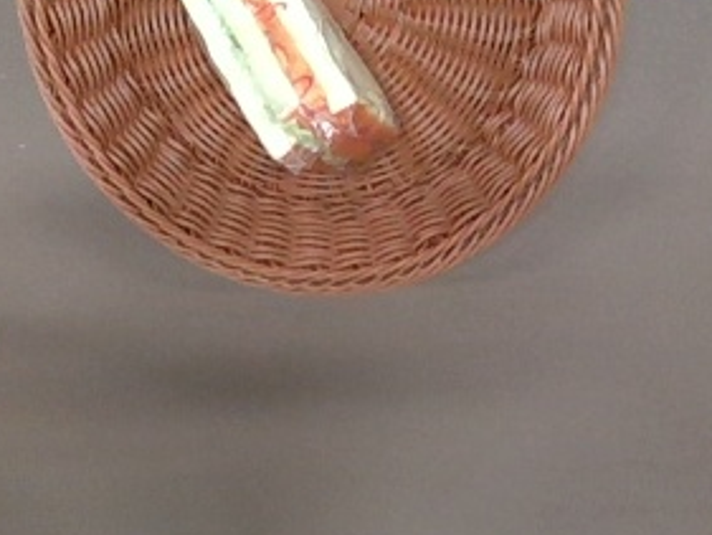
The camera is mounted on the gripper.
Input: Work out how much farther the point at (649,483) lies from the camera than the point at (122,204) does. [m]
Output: 0.101 meters.
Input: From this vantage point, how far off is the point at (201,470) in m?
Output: 0.636 meters.
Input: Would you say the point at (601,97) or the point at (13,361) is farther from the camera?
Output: The point at (13,361).
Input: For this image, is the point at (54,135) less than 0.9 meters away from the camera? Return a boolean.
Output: True
